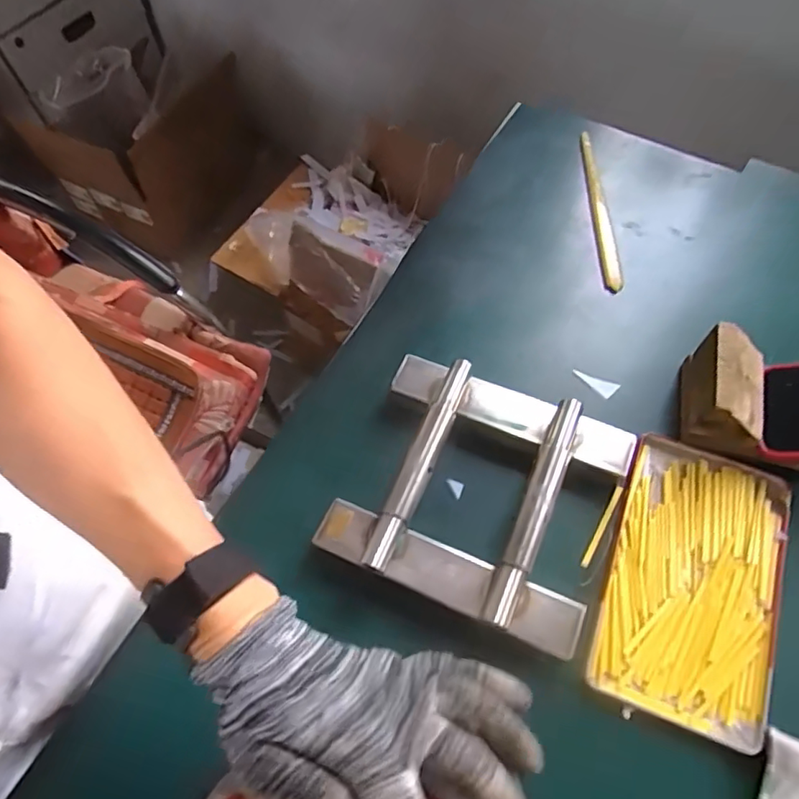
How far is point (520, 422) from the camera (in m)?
0.412
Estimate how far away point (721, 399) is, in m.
0.424
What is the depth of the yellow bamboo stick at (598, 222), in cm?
58.6
